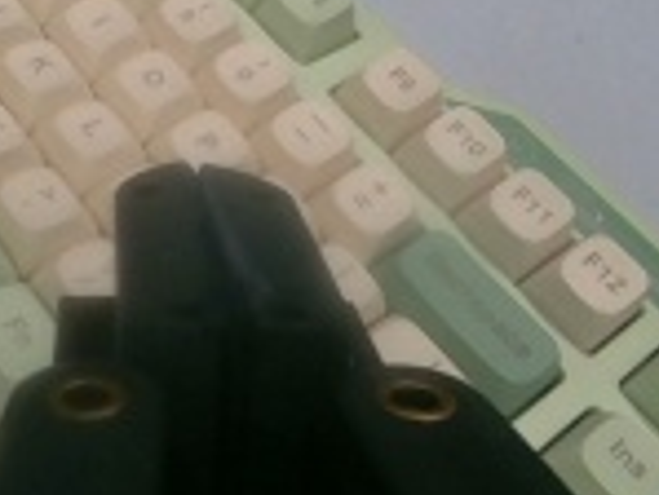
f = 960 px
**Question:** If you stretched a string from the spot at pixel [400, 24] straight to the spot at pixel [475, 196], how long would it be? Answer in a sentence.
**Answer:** The spot at pixel [475, 196] lies at a distance from the spot at pixel [400, 24] of about 0.100 meters.

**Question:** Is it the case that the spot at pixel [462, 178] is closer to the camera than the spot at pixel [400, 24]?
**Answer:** Yep

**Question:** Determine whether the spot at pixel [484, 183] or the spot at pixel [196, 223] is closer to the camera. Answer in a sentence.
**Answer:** Between the spot at pixel [484, 183] and the spot at pixel [196, 223], the lens is nearest to the spot at pixel [196, 223].

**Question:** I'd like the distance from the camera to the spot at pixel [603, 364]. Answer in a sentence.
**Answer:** Along the camera's viewing axis, the spot at pixel [603, 364] is 0.200 meters out.

